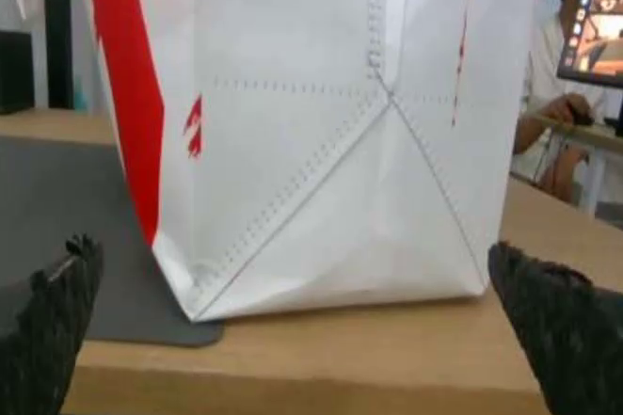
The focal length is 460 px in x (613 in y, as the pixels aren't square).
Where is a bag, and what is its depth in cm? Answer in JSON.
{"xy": [313, 71], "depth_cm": 22.1}
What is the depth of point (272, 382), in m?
0.20
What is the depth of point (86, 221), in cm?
35.3
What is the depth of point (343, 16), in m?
0.22
